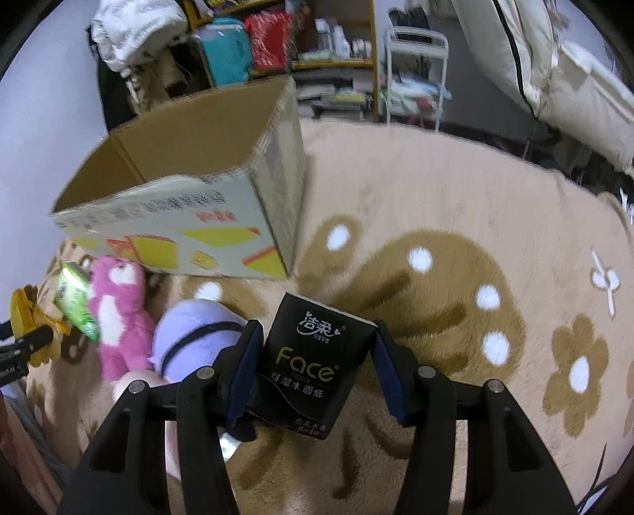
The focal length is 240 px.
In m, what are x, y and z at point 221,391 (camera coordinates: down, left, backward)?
(0.041, 0.030, -0.066)

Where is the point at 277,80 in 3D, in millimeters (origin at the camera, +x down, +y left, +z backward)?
(-161, 33, -170)

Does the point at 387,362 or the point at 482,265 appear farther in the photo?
the point at 482,265

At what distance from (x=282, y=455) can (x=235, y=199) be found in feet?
0.537

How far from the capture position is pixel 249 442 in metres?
0.133

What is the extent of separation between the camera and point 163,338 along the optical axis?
0.438 ft

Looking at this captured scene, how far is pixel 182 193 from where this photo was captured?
0.359ft

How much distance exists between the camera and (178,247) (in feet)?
0.520

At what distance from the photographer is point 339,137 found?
1.044 feet

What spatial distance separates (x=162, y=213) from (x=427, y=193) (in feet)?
0.799

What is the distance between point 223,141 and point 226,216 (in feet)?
0.514

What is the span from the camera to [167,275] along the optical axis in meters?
0.213

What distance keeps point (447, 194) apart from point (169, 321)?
284 millimetres

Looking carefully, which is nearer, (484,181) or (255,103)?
(255,103)

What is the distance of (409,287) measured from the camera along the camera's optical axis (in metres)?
0.183

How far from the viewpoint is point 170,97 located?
2.447 ft

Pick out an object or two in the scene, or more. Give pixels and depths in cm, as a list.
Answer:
- black tissue pack [313, 365]: 9.9 cm
- white metal rack [414, 75]: 67.6 cm

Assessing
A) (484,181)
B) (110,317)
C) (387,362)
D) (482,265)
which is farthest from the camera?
(484,181)
